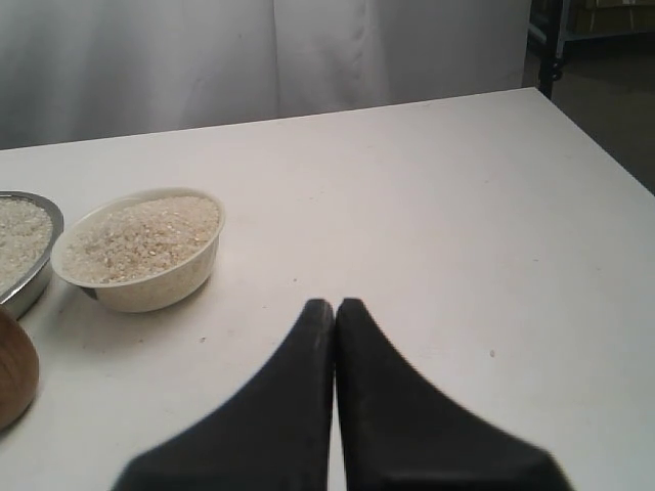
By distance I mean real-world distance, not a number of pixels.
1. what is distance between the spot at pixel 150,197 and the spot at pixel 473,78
613 mm
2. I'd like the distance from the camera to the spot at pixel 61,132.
902 mm
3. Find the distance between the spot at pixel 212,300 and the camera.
389 mm
